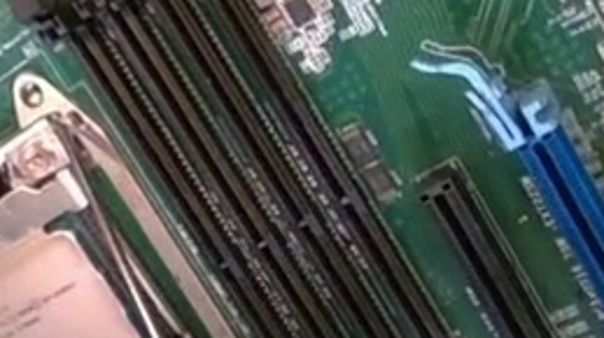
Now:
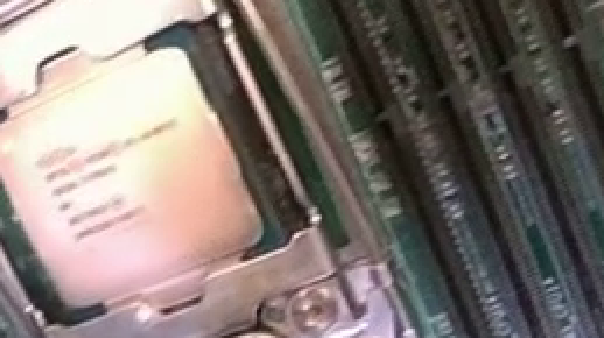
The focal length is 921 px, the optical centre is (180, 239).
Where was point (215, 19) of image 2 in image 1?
[91, 207]
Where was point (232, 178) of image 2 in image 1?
[122, 319]
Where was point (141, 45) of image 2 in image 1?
[42, 230]
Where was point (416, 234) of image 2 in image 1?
out of view
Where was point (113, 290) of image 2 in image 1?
out of view
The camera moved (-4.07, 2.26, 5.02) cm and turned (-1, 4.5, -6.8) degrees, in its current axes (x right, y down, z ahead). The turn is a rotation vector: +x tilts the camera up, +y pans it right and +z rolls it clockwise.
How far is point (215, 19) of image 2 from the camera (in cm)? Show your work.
Same point in image 1: (91, 207)
Lens distortion: small
With the camera's turn undone = (91, 207) rotated by (1, -4.5, 6.8) degrees = (23, 176)
Disparity in x = 23 − 215 = -192 px
Pixels from centre = 23 − 180 = -157 px
Depth = (focal length × move right − pixels from centre × move ahead) / disparity = (921 × (-4.07) − (-157) × 5.02) / (-192) = (-3748.47 − (-788.14)) / (-192) = -2960.33 / (-192) = 15.4 cm
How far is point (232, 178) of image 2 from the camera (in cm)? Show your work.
Same point in image 1: (122, 319)
Lens distortion: small
With the camera's turn undone = (122, 319) rotated by (1, -4.5, 6.8) degrees = (41, 292)
Disparity in x = 41 − 232 = -191 px
Pixels from centre = 41 − 180 = -139 px
Depth = (focal length × move right − pixels from centre × move ahead) / disparity = (921 × (-4.07) − (-139) × 5.02) / (-191) = (-3748.47 − (-697.78)) / (-191) = -3050.69 / (-191) = 16.0 cm
